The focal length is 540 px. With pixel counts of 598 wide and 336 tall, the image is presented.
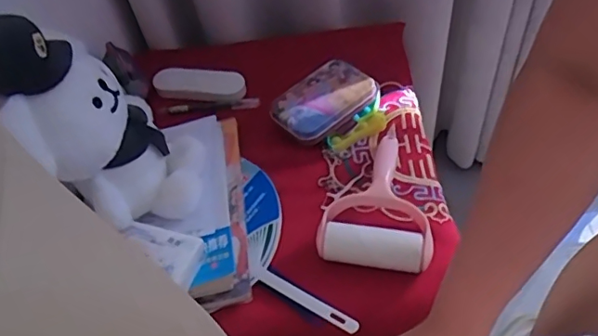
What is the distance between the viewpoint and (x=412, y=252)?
1.878 ft

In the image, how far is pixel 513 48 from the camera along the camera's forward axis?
0.977m

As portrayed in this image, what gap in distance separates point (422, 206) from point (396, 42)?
35.3cm

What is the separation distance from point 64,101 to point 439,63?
67.8cm

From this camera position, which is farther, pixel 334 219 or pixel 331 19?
pixel 331 19

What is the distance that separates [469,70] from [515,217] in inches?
27.98

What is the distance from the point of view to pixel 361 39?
0.865 metres

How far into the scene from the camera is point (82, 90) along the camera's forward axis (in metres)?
0.488

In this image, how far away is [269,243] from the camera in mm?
613

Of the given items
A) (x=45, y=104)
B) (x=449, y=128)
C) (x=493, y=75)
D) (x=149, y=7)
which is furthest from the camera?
(x=449, y=128)

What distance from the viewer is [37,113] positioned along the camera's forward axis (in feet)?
1.511

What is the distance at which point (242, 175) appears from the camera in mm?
670

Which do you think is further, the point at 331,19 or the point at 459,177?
the point at 459,177

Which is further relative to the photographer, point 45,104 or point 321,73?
point 321,73

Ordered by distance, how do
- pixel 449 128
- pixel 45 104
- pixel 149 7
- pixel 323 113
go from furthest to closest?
pixel 449 128 → pixel 149 7 → pixel 323 113 → pixel 45 104

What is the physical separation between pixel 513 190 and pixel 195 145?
0.367m

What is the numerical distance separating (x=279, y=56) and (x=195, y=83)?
0.446ft

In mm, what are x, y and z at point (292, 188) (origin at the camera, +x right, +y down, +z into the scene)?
(-9, 26, 666)

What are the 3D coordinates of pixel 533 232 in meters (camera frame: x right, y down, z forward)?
(0.165, 0.046, 0.383)

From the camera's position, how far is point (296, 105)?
2.277 ft

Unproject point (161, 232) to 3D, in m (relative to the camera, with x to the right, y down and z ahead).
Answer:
(-0.141, 0.066, 0.555)

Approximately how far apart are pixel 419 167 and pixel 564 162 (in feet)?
0.986

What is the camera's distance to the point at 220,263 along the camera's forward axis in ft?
1.808
